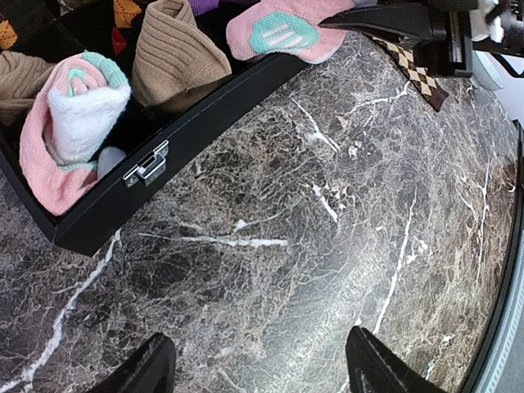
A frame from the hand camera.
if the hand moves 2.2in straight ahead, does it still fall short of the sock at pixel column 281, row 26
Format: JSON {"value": true}
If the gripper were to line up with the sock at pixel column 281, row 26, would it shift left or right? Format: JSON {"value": "right"}
